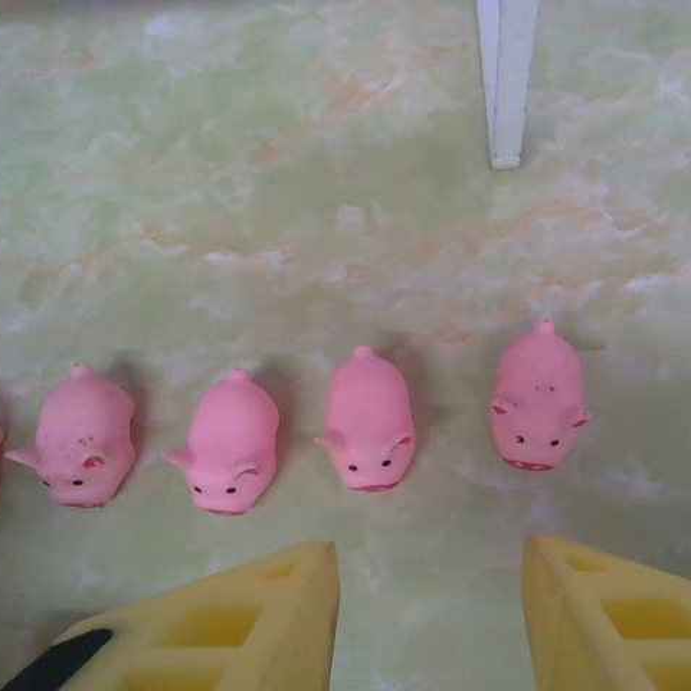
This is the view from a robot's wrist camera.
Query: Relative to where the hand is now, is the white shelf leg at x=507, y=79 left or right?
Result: right
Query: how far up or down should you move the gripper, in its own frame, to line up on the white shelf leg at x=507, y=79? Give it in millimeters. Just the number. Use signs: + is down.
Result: -75
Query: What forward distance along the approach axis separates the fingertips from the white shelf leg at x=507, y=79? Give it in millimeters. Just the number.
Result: 148
